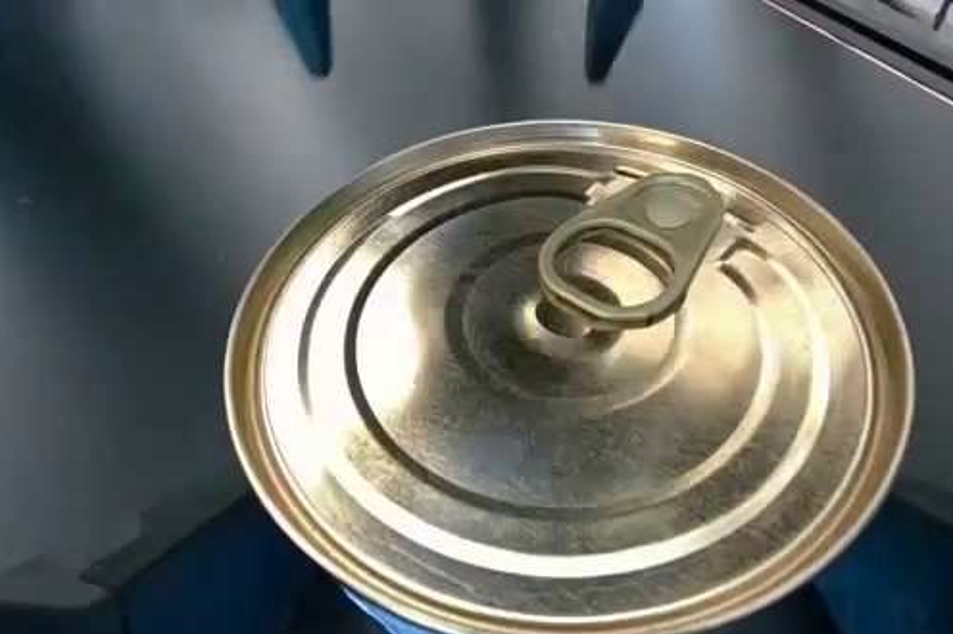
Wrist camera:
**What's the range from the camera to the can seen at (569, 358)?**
Approx. 8.0cm

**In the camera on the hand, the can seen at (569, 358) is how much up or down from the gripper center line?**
2.7cm up

